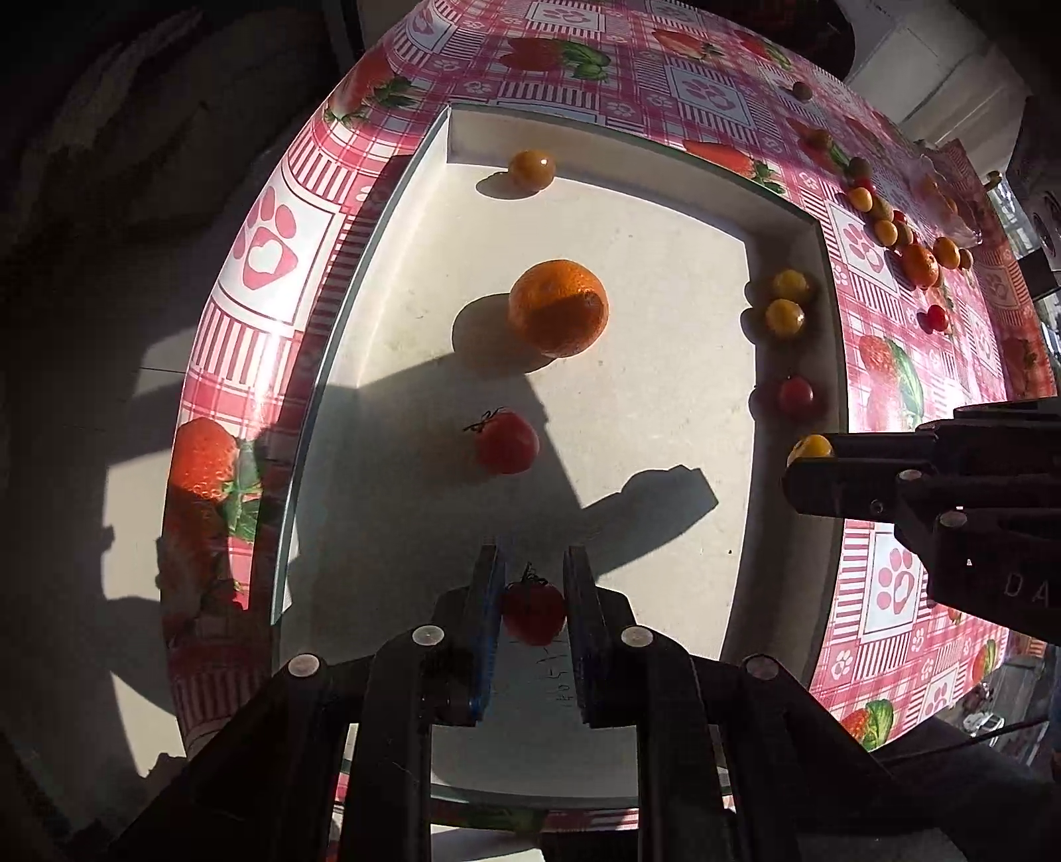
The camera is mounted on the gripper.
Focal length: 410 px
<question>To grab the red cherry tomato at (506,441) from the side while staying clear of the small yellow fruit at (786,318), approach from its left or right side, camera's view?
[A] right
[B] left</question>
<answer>[B]</answer>
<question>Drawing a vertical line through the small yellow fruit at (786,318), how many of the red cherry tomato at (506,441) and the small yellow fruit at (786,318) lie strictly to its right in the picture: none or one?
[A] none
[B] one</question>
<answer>[A]</answer>
